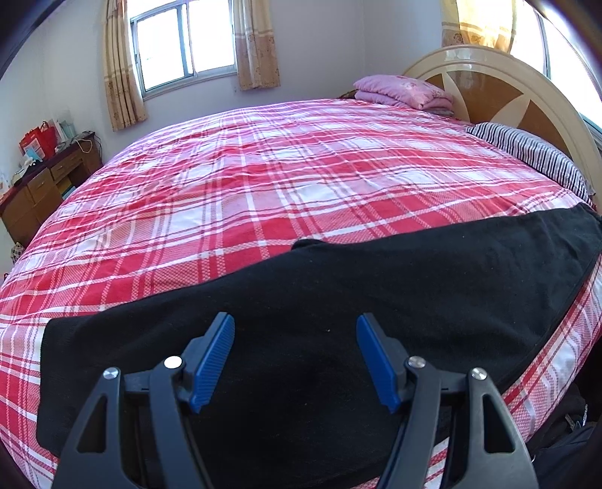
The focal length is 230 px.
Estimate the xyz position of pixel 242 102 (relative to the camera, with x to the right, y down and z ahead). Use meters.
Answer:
(-0.481, -1.429, 1.757)

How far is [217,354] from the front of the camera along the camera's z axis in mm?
91

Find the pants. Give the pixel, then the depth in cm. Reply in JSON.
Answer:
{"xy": [338, 320], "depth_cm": 13.8}

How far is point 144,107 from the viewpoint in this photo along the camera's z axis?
1.465m

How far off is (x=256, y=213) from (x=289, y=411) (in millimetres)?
196

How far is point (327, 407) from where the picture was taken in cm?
10.5

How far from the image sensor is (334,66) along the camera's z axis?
1658 millimetres

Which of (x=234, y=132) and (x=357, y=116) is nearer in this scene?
(x=234, y=132)

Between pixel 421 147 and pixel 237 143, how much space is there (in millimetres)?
427

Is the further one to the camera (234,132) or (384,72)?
(384,72)

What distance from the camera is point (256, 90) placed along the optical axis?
1712 millimetres

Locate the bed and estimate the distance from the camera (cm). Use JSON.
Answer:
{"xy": [263, 180], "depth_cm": 30.8}

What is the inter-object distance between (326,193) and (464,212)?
179mm

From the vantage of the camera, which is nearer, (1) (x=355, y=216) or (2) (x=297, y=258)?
(2) (x=297, y=258)

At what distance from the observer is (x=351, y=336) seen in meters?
0.132

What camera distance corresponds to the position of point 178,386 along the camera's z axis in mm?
64

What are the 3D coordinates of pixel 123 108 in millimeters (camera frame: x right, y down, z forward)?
(-1549, -1349, 1318)

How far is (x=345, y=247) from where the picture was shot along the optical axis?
0.553 feet

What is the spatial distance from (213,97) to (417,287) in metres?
2.286
